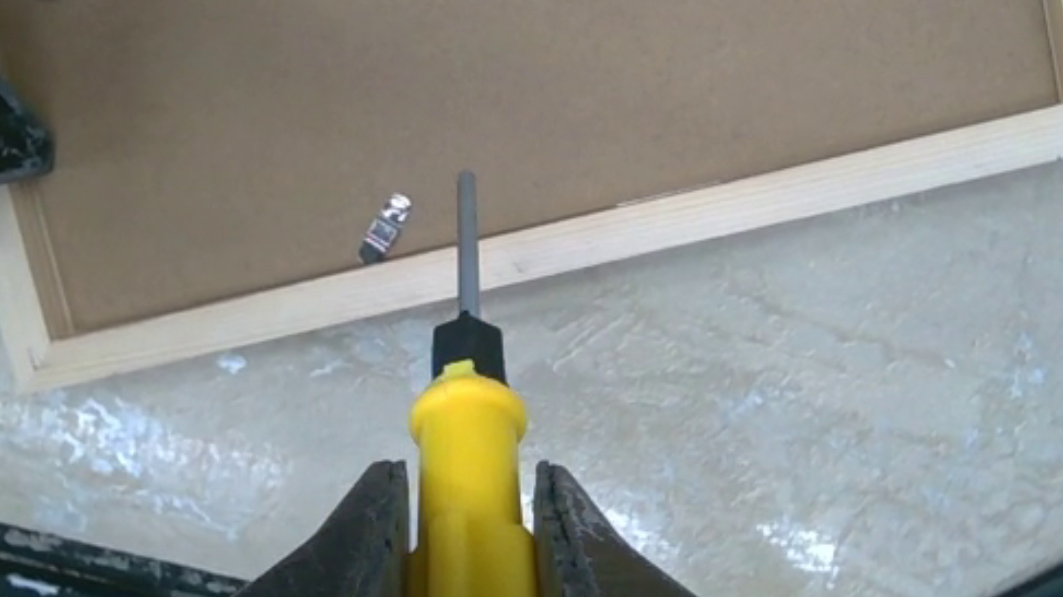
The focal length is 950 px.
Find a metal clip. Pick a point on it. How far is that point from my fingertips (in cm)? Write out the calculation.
Where the fingertips would meet: at (477, 494), depth ≈ 14.8 cm
Metal clip: at (386, 226), depth ≈ 28.9 cm
Ahead = object depth - fingertip depth = 28.9 - 14.8 = 14.1 cm
Right of the fingertips ≈ -3.0 cm
Down from the fingertips ≈ -5.6 cm
Total distance = √(ahead² + right² + down²) = √(14.1² + (-3.0)² + (-5.6)²) = 15.5 cm
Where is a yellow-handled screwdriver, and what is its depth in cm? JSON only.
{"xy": [475, 510], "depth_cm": 12.6}
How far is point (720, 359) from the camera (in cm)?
29.4
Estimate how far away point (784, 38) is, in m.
0.272
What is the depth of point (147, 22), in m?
0.286
